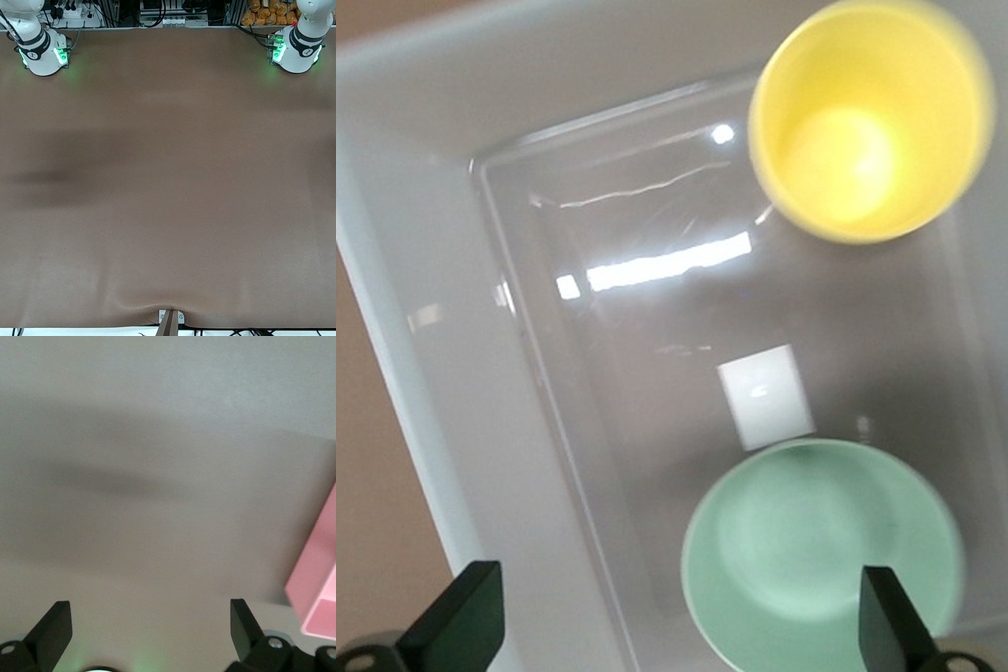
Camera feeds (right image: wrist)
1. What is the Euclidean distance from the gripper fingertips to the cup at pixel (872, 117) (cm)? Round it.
22
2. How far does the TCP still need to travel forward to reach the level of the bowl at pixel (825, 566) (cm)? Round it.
14
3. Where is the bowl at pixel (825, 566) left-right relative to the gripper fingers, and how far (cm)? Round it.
right: 6
